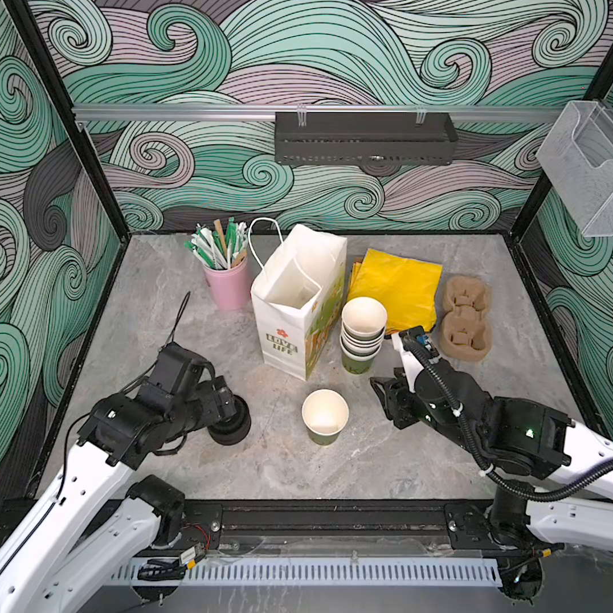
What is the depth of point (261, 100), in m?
0.973
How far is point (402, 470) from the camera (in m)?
0.814
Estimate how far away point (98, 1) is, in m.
0.809
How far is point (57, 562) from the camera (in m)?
0.440
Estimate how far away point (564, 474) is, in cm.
46.6
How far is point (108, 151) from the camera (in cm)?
106.6
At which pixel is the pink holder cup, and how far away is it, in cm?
(230, 289), 101.9 cm
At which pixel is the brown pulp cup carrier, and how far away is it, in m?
(466, 335), 0.972 m
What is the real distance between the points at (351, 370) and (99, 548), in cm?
55.1
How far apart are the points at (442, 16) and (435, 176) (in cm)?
40.4
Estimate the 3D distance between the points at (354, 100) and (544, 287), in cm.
73.4
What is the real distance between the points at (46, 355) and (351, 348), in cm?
66.7
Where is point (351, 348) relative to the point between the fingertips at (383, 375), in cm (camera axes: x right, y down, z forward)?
-4.1, -2.2, 12.1
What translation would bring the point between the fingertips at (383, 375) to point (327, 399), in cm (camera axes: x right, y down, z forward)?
-9.1, 6.7, 8.2
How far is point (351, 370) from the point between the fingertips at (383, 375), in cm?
21.2
